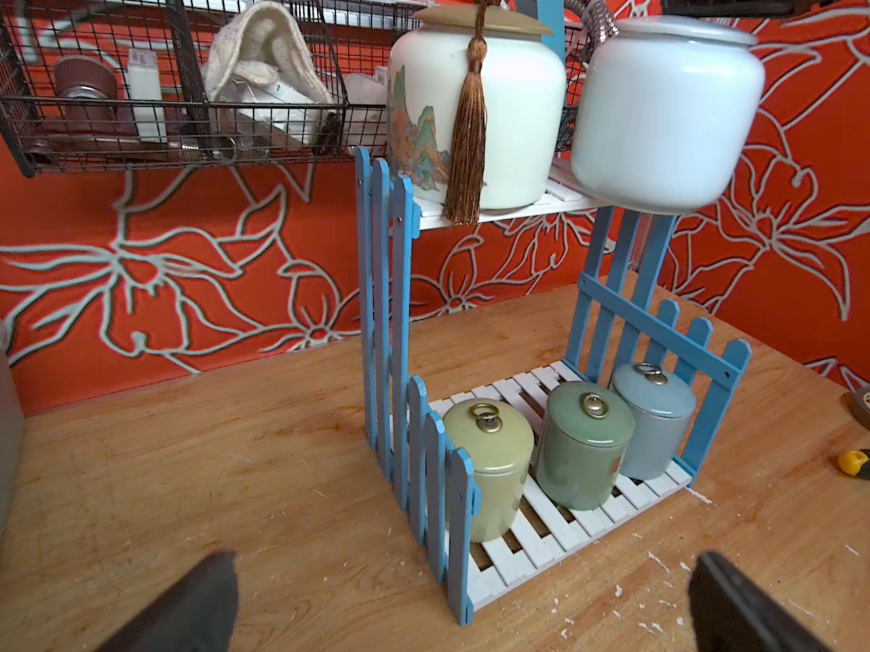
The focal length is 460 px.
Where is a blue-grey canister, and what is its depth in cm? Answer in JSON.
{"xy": [656, 393], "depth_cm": 43.6}
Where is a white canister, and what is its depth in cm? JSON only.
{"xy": [674, 77], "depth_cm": 28.5}
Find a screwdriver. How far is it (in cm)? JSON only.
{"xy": [864, 465], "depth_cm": 51.1}
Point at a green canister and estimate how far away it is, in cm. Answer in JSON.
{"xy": [588, 431], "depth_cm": 39.5}
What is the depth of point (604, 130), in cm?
32.4
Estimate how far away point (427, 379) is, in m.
0.594
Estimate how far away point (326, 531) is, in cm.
40.9
